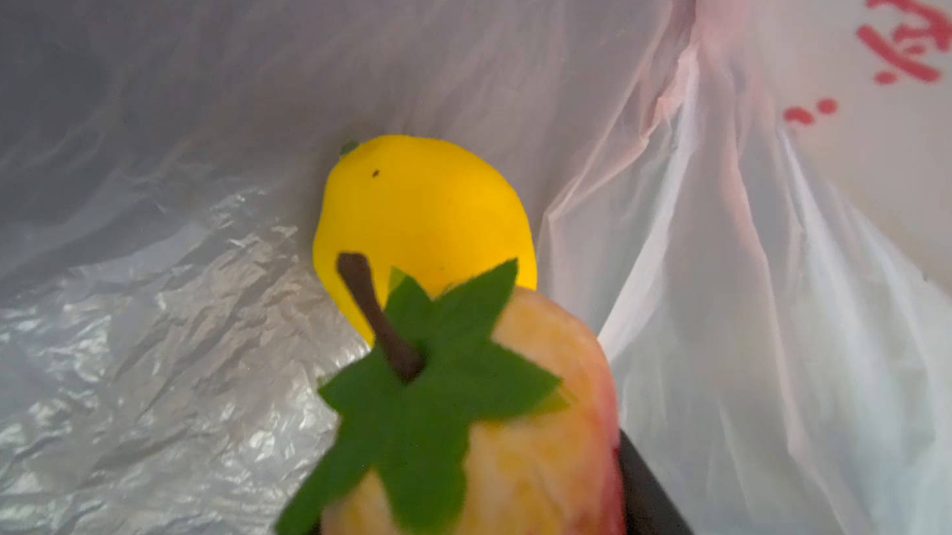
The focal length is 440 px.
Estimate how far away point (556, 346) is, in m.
0.077
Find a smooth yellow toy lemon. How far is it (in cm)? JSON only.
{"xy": [420, 207], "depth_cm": 12.6}
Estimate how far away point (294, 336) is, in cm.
15.4
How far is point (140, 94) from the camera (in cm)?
11.5
